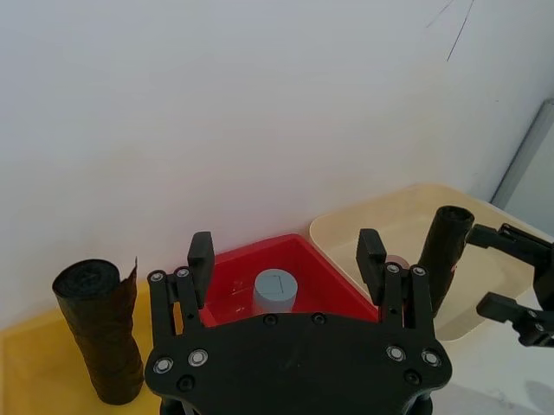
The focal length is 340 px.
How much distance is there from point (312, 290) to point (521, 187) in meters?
0.73

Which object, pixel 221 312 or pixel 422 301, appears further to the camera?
pixel 221 312

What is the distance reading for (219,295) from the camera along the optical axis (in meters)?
0.47

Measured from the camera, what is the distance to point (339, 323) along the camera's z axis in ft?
0.37

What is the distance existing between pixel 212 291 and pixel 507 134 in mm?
758

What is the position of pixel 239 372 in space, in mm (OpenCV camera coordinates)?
(-11, 48, 99)

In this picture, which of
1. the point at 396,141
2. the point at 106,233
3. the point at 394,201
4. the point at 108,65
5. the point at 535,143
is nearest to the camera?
the point at 108,65

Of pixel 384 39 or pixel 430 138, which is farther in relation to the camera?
pixel 430 138

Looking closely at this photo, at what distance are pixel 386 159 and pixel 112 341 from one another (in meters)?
0.48

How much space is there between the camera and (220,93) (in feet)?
1.16

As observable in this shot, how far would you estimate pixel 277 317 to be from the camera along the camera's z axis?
0.12 meters

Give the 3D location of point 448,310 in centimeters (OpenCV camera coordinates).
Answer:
(26.9, 15.9, 52.7)

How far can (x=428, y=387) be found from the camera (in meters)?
0.09

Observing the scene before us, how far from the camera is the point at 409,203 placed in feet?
2.27

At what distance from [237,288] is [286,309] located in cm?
10.9

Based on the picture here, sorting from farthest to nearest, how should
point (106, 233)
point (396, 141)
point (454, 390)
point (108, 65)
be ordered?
1. point (396, 141)
2. point (454, 390)
3. point (106, 233)
4. point (108, 65)

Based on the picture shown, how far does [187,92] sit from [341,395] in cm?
31.1

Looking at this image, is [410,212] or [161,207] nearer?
[161,207]

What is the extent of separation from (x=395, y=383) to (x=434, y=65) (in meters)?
0.55

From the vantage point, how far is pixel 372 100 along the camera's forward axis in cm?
48.8

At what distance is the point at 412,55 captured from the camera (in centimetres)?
48.4

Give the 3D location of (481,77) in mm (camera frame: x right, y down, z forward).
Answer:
(371, -238, 608)

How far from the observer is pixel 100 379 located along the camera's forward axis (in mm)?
314
